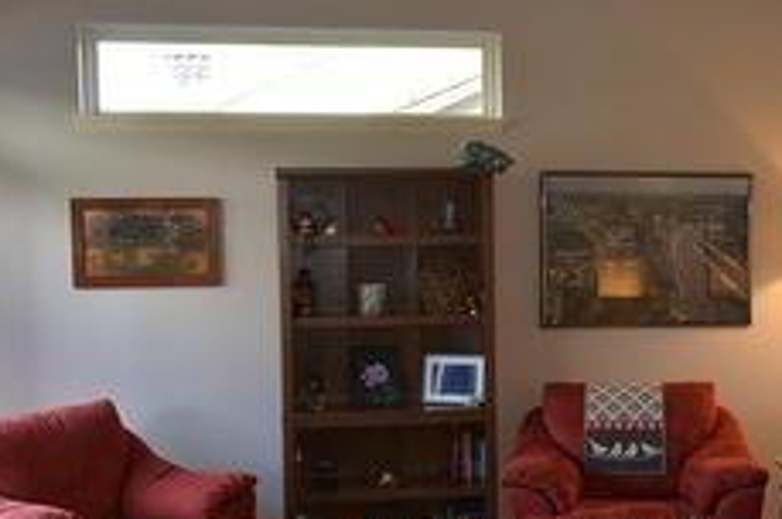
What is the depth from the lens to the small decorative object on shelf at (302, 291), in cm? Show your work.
Opposite edges: (303, 267), (303, 317)
True size across the view ≈ 20.6 cm
Size in pixels = 317 − 267 = 50 px
Focal length ≈ 1240 px
Distance from the camera = focal length × true size ÷ size in pixels = 1240 × 20.6 ÷ 50 = 510.9 cm
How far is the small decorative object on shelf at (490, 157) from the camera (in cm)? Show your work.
Opposite edges: (460, 149), (513, 165)
True size across the view ≈ 22.0 cm
Size in pixels = √((513 − 460)² + (165 − 149)²) = 55 px
Distance from the camera = focal length × true size ÷ size in pixels = 1240 × 22.0 ÷ 55 = 496.0 cm
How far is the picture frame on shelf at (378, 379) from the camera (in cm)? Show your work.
Opposite edges: (374, 344), (374, 407)
True size across the view ≈ 26.5 cm
Size in pixels = 407 − 344 = 63 px
Distance from the camera = focal length × true size ÷ size in pixels = 1240 × 26.5 ÷ 63 = 521.6 cm
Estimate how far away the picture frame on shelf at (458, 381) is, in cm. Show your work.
Opposite edges: (422, 380), (486, 380)
True size across the view ≈ 26.8 cm
Size in pixels = 486 − 422 = 64 px
Distance from the camera = focal length × true size ÷ size in pixels = 1240 × 26.8 ÷ 64 = 519.2 cm
